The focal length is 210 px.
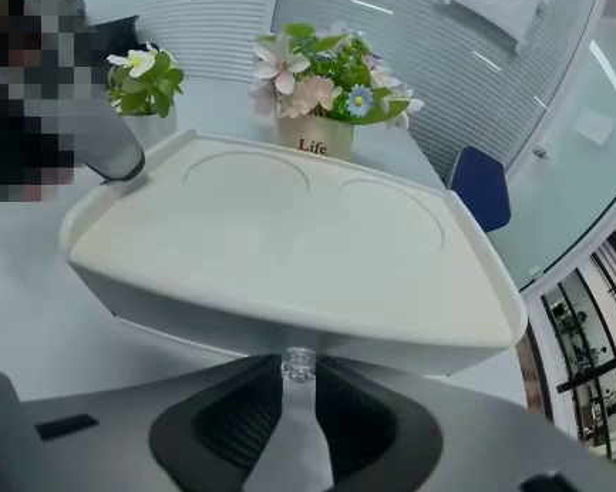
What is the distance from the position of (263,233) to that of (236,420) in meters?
0.081

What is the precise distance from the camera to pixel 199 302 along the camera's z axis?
0.272ft

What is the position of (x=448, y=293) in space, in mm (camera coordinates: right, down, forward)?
(76, 25, 103)

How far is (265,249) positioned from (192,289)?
0.037 m

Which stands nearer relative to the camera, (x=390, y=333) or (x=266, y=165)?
(x=390, y=333)

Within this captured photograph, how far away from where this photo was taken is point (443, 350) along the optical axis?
107mm

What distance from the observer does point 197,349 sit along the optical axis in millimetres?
114

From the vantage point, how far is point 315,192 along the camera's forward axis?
138 millimetres

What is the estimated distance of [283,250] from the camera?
0.327 feet

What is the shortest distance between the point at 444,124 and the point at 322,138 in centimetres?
73.5

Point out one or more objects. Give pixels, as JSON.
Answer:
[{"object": "clear drawer knob", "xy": [296, 364]}]

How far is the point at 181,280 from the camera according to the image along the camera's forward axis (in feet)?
0.285

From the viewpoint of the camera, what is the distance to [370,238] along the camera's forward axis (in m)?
0.119

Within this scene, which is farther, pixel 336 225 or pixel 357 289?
pixel 336 225

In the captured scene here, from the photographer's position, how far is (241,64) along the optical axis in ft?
2.096

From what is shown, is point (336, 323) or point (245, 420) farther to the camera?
point (336, 323)

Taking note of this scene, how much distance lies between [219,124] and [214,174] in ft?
1.072

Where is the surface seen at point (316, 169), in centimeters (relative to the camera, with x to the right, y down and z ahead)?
(0.7, -5.9, 16.0)
